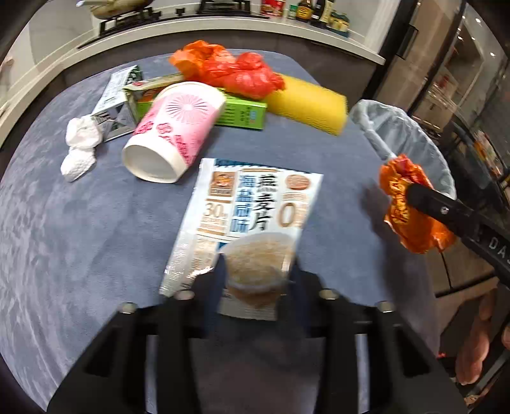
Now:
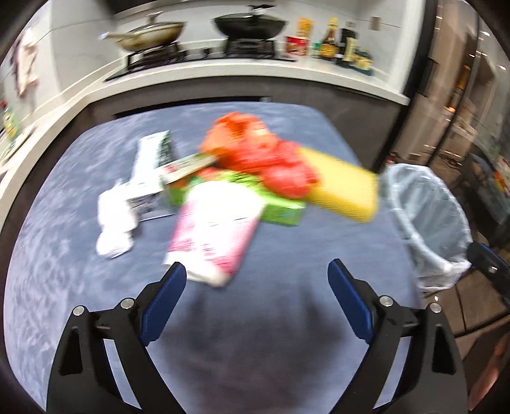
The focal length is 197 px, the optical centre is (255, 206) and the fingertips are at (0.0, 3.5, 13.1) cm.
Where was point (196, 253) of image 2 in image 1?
[152, 132]
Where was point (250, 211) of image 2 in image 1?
[211, 101]
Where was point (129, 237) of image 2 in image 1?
[92, 155]
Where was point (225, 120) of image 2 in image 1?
[192, 47]
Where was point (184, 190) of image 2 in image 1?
[149, 103]
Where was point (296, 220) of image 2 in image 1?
[262, 124]
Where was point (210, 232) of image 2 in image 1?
[169, 115]
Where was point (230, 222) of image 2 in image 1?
[190, 108]
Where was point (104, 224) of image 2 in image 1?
[69, 146]
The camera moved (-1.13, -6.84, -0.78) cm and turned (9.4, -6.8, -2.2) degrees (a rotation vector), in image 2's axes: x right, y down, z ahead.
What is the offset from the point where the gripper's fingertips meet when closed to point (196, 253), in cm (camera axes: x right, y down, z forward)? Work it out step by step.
In image 1: (152, 132)
Lens distortion: too large to triangulate
Depth ≈ 13.8 cm
Right of the camera ≈ -4.4 cm
Down from the camera ≈ 3.5 cm
From the fingertips = (right, down, depth) − fingertips = (-4.4, 3.5, 13.8) − (0.0, 3.5, 13.1) = (-4.4, 0.0, 0.7) cm
Between the fingers? maybe
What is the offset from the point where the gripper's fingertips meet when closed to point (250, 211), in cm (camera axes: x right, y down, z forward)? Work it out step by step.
In image 1: (211, 101)
Lens distortion: too large to triangulate
Depth ≈ 17.0 cm
Right of the camera = (x − centre x) × depth / focal length = (250 − 255) × 17.0 / 197 = -0.4 cm
Down from the camera = (y − centre y) × depth / focal length = (211 − 206) × 17.0 / 197 = 0.4 cm
From the fingertips = (right, down, depth) − fingertips = (-0.4, 0.4, 17.0) − (0.0, 3.5, 13.1) = (-0.4, -3.1, 3.9) cm
Between the fingers? no
